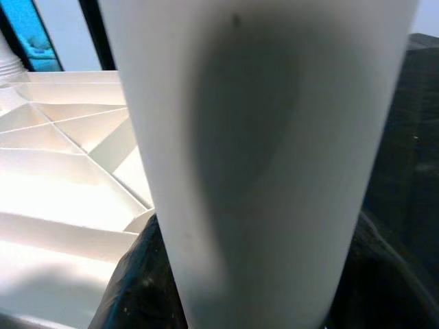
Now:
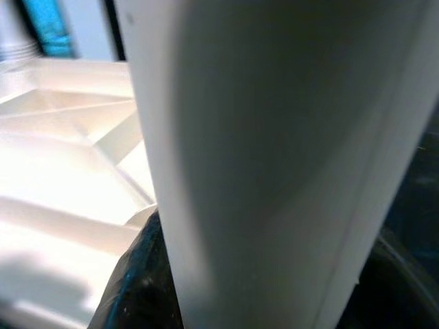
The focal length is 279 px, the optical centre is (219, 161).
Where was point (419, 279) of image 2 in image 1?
on the gripper
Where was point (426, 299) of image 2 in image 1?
on the gripper
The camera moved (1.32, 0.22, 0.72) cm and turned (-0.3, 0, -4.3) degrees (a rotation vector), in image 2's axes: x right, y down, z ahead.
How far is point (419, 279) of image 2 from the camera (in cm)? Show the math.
Match in image 1: it moves with the camera, so can't triangulate
Estimated depth ≈ 5.7 cm
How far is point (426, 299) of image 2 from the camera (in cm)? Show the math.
Match in image 1: it moves with the camera, so can't triangulate
Estimated depth ≈ 5.4 cm
